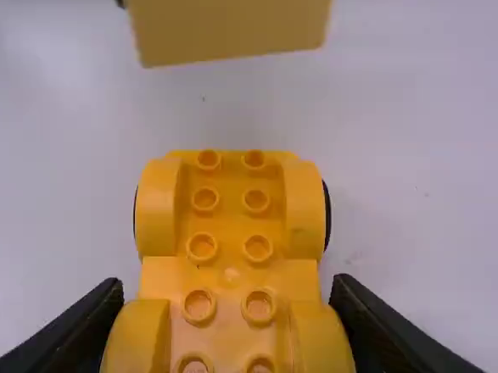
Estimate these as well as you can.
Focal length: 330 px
left/right shift for the yellow block @ (193,13): 0.5 cm to the left
gripper-frame vertical shift to the yellow block @ (193,13): 7.3 cm up
